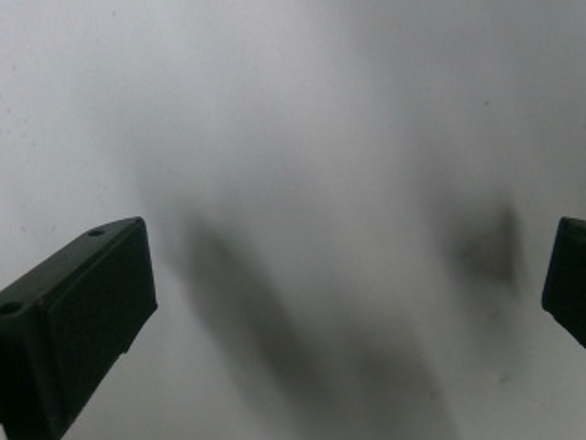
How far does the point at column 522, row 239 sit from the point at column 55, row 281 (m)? 0.106 m
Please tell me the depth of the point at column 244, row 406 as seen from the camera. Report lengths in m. 0.119 m
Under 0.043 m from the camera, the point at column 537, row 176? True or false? false
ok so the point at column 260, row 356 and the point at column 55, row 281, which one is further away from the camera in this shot the point at column 260, row 356
